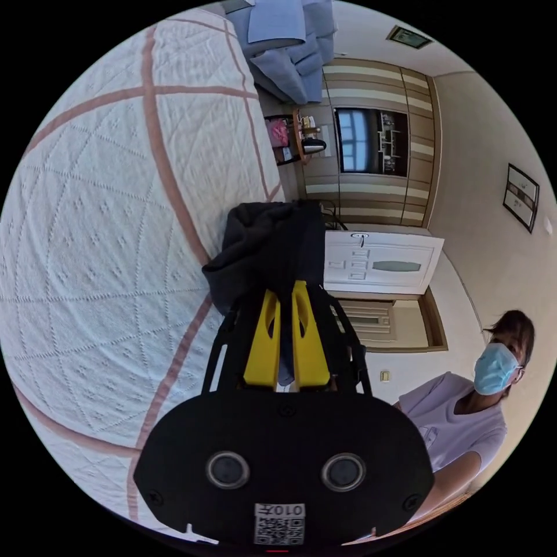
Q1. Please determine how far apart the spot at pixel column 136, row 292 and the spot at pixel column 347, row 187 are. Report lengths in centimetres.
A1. It's about 365.3 centimetres.

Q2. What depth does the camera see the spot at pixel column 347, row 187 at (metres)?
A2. Depth: 2.799 metres.

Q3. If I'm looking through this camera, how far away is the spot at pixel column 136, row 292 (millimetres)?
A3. Looks like 93 millimetres.

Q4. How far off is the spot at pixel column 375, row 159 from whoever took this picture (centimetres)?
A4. The spot at pixel column 375, row 159 sits about 224.4 centimetres away.

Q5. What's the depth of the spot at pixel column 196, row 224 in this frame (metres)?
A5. Estimated at 0.153 metres.

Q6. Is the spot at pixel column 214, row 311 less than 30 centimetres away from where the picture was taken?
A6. yes

